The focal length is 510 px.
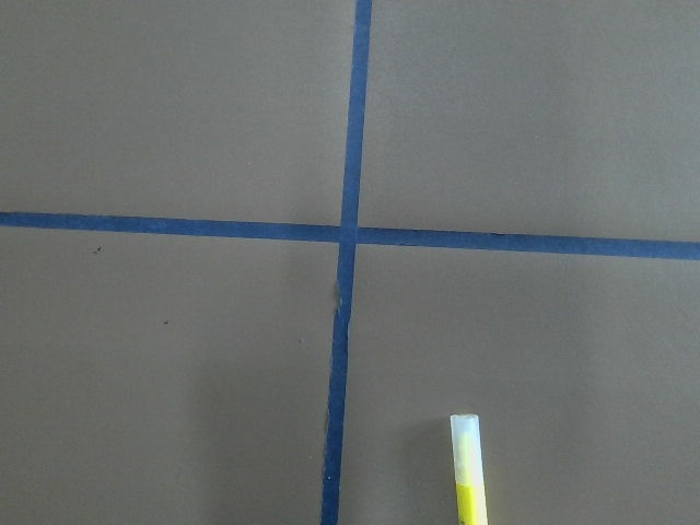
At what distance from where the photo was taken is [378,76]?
0.316 m

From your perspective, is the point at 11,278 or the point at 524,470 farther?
the point at 11,278

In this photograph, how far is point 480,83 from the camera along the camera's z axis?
12.19 inches

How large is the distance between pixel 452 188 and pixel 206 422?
0.671 feet

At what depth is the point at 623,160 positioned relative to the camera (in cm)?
29.8

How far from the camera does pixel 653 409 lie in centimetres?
28.3

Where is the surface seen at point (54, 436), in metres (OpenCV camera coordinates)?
(-0.183, 0.109, 0.311)

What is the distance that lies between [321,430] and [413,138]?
18.4 cm

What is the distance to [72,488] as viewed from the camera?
307 mm

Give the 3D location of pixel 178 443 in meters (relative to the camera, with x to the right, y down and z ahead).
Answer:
(-0.104, 0.110, 0.304)

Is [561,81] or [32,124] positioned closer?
[561,81]

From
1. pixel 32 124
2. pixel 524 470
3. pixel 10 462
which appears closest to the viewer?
pixel 524 470

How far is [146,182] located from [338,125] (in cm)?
12.8

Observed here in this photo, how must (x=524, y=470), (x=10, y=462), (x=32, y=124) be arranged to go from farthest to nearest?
1. (x=32, y=124)
2. (x=10, y=462)
3. (x=524, y=470)

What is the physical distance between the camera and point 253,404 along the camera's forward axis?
0.993ft

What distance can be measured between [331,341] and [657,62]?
257 mm

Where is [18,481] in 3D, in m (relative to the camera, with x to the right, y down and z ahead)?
(-0.206, 0.137, 0.310)

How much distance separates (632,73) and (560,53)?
0.044 metres

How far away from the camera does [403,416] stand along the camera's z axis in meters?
0.295

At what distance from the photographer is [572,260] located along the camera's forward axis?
29.5cm

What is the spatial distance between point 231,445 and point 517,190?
9.00 inches

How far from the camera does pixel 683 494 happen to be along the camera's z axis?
0.278 meters

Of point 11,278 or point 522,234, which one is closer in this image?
point 522,234
